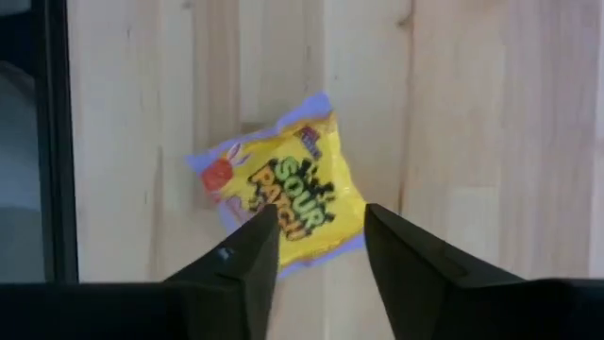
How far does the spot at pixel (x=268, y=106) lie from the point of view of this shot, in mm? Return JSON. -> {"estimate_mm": 159}
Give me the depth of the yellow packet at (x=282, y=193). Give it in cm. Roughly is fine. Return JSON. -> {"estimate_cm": 14}
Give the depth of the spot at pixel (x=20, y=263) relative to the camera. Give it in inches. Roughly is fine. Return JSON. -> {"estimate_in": 7}
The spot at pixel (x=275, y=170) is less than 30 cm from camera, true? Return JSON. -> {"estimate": true}
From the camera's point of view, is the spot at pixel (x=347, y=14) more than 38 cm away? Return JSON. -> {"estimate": false}
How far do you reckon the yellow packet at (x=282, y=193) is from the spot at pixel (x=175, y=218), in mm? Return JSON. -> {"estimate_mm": 67}
